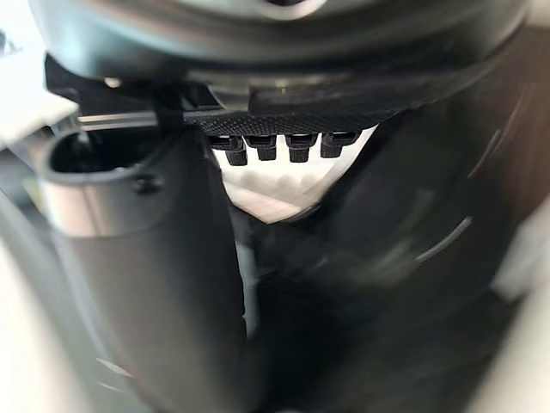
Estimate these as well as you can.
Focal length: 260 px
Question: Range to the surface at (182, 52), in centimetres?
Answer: 4.5cm

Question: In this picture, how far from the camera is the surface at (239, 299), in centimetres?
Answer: 7.7cm

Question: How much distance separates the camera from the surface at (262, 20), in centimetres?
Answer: 4.1cm

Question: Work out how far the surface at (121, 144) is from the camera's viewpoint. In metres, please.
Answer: 0.052m

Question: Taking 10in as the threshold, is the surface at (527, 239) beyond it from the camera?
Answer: nope

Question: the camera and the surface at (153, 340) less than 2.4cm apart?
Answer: nope

